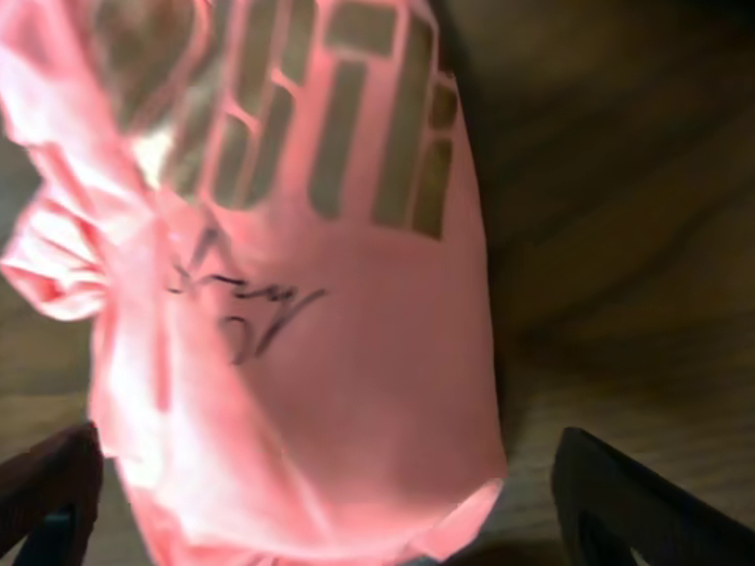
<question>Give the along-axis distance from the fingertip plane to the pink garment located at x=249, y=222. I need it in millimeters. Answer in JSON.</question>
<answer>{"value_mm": 55}</answer>
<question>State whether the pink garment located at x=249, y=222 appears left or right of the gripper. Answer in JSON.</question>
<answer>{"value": "left"}</answer>
